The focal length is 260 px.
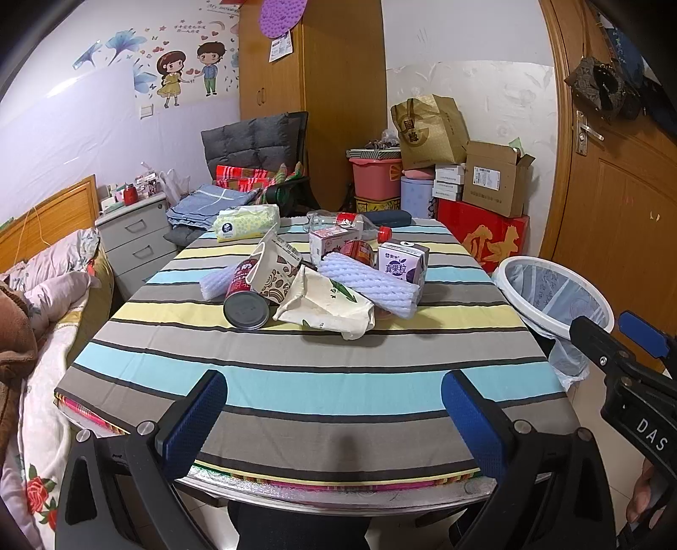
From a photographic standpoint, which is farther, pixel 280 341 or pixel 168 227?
pixel 168 227

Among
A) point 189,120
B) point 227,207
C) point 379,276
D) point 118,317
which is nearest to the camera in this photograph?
point 379,276

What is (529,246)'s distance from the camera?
0.87 m

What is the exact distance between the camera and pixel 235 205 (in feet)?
2.64

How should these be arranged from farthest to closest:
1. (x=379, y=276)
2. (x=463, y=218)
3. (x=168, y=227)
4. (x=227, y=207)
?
(x=168, y=227), (x=463, y=218), (x=227, y=207), (x=379, y=276)

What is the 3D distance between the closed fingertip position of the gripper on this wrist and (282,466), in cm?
8.8

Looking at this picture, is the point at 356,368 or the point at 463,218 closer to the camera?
the point at 356,368

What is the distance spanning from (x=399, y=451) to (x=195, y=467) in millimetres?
146

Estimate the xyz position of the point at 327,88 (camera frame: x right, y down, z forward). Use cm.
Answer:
(-3.6, -93.4, 89.4)

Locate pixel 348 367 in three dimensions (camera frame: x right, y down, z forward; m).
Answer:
(0.011, 0.062, 0.223)

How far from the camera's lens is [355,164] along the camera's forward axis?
3.669 feet

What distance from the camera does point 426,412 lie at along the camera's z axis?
178 mm

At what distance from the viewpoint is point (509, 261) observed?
1.245 ft

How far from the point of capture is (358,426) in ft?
0.57

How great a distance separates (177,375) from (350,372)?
16.5 centimetres

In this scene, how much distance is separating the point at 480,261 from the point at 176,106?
1899 mm

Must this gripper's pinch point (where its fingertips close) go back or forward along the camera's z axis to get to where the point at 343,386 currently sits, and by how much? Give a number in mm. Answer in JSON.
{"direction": "forward", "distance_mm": 74}

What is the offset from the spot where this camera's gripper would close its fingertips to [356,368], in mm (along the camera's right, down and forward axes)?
(18, 28, 92)

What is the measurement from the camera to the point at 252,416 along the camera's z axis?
0.586 feet

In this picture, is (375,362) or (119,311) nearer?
(375,362)

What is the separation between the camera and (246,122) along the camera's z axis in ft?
2.62

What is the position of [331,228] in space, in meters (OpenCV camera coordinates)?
(-0.005, -0.101, 0.379)

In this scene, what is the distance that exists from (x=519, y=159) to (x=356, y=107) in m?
0.81

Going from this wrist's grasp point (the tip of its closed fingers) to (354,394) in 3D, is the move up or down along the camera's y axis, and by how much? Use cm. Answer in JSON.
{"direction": "down", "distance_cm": 4.4}

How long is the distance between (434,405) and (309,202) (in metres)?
1.00

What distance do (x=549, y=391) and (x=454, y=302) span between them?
0.16 meters

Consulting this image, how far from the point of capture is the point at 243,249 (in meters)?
0.46
